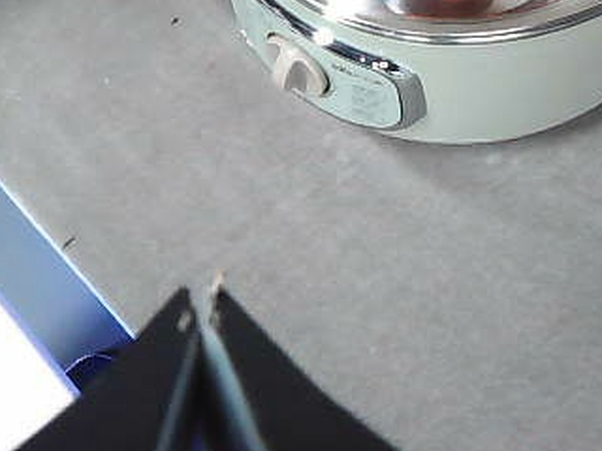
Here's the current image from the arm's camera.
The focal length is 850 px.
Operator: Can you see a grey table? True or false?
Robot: True
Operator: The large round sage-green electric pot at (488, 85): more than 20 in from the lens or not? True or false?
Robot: False
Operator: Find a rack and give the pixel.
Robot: No rack in this image
